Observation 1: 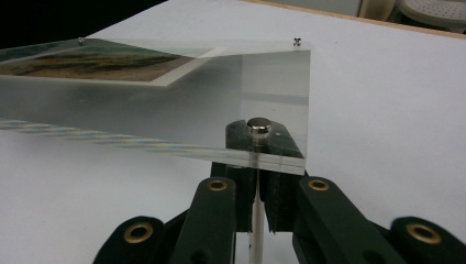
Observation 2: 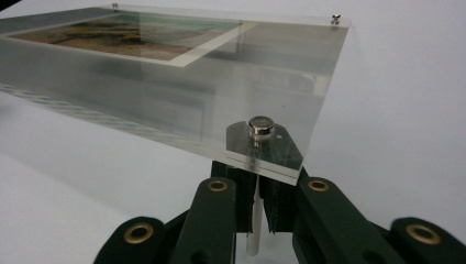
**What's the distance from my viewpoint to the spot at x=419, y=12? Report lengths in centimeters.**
~24.1 cm

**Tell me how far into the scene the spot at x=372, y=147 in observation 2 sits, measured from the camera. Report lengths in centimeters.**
~14.8 cm

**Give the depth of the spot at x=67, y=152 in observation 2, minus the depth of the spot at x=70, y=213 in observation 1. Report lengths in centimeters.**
2.6 cm

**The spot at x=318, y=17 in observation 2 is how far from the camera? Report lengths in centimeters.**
~26.6 cm

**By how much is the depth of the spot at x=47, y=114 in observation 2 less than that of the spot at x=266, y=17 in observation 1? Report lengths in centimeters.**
12.7 cm

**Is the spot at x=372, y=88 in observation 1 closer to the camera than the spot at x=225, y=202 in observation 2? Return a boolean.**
false

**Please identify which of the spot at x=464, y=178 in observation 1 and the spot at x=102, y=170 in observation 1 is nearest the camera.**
the spot at x=464, y=178 in observation 1

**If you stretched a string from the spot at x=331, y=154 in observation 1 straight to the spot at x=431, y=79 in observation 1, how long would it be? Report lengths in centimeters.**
~12.8 cm

